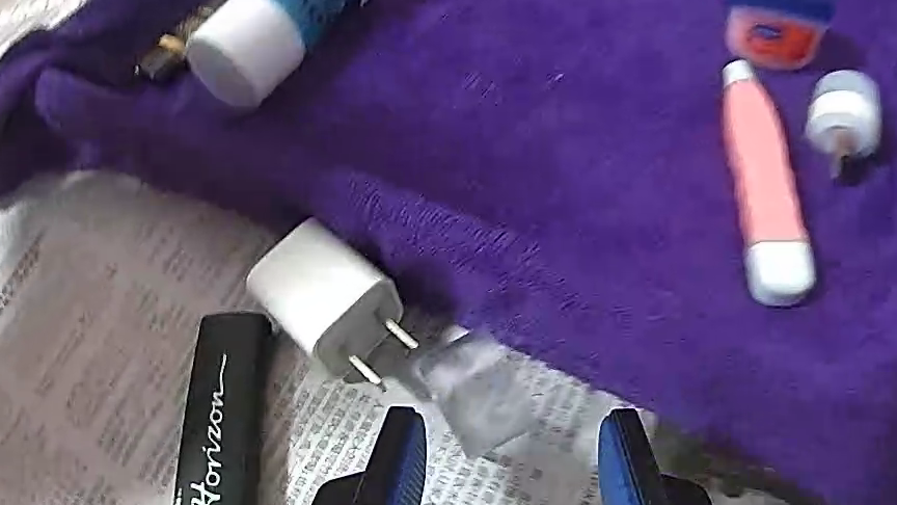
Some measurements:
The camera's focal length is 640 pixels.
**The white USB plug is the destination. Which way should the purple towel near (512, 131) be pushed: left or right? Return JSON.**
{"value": "left"}

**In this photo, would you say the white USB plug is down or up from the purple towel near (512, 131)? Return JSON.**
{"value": "down"}

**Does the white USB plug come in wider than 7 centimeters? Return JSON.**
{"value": false}

